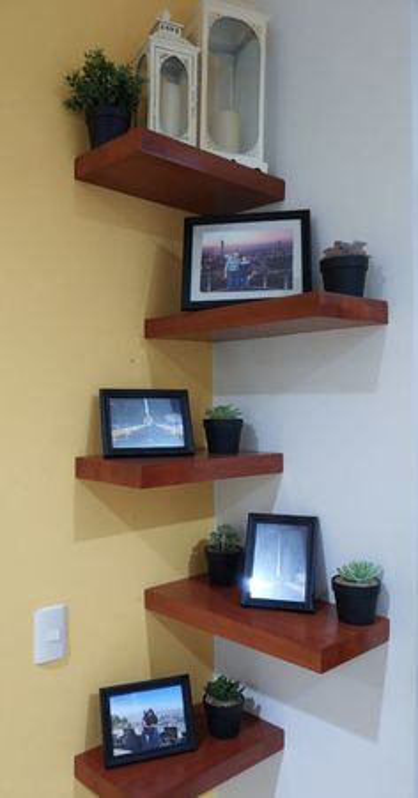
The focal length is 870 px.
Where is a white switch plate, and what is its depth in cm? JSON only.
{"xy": [50, 634], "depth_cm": 167.9}
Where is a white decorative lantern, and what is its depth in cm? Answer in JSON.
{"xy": [169, 82], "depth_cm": 177.1}
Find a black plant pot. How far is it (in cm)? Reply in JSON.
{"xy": [356, 602], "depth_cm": 162.7}
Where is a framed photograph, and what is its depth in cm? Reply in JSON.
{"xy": [245, 257], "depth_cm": 182.4}
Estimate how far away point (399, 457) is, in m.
1.645
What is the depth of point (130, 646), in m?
1.827
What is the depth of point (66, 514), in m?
1.723
